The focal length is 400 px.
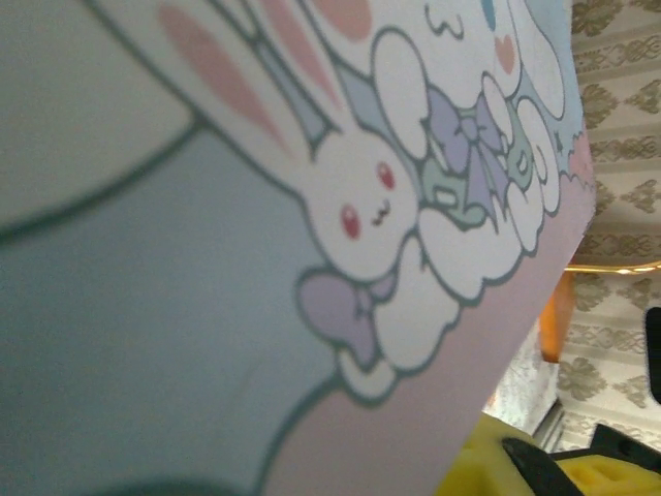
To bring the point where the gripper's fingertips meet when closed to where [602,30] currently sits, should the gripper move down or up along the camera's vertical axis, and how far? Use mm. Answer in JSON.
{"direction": "up", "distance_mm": 365}

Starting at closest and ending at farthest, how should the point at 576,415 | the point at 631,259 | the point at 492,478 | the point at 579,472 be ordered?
the point at 492,478 → the point at 579,472 → the point at 631,259 → the point at 576,415

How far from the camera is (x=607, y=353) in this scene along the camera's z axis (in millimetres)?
597

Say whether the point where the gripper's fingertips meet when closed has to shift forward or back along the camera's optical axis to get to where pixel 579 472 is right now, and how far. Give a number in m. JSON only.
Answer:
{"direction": "forward", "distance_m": 0.053}

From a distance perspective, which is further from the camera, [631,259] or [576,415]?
[576,415]

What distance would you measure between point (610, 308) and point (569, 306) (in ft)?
0.334

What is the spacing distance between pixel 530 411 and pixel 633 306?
0.257 metres

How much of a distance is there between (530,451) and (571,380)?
27.03 inches

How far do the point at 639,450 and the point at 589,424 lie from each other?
55.5cm

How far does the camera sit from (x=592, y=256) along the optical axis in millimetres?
611

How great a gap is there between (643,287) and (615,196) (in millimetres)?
138

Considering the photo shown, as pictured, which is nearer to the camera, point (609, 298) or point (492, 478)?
point (492, 478)

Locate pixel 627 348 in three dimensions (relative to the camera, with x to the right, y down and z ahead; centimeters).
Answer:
(42.8, 14.6, 58.1)

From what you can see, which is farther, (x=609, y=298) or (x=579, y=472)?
(x=609, y=298)

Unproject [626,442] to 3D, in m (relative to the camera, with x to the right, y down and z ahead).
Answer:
(0.124, 0.083, 0.170)

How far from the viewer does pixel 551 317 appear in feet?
1.539

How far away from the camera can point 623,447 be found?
0.549 ft

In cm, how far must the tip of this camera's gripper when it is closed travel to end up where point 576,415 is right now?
69.0

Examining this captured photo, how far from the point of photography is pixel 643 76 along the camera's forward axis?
57.3 cm

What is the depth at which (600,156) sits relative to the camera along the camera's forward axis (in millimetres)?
605

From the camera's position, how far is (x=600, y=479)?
142mm

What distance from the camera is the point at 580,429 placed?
0.619m

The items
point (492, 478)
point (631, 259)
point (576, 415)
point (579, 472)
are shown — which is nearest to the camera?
point (492, 478)

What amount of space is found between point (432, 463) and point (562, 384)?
0.699m

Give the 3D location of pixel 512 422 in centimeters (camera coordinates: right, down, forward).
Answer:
(18.1, 17.6, 40.5)

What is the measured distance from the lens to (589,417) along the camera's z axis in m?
0.612

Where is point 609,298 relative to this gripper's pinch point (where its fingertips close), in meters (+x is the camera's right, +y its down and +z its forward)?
(0.410, 0.039, 0.501)
